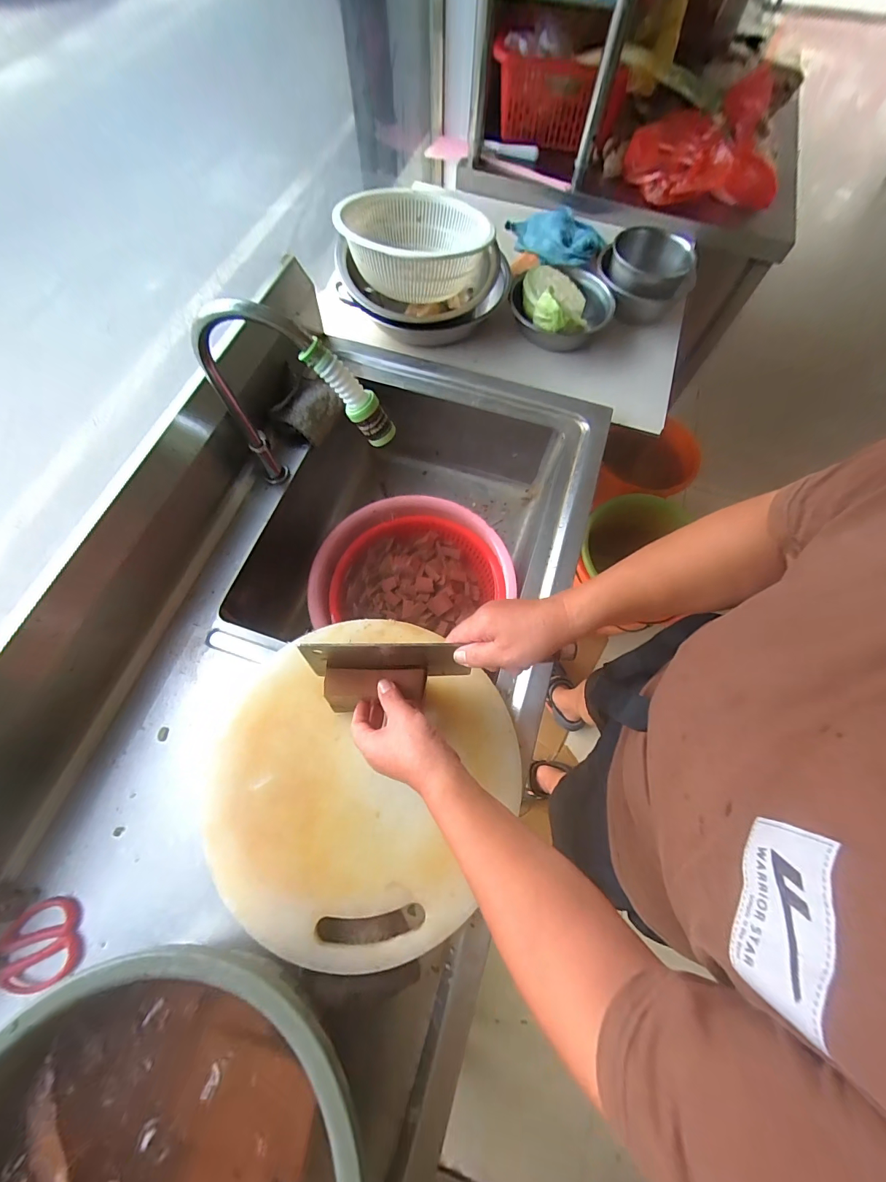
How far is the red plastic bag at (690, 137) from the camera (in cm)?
88.4
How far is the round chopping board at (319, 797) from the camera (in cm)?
49.1
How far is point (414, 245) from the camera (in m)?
0.685
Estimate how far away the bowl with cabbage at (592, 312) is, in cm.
79.5
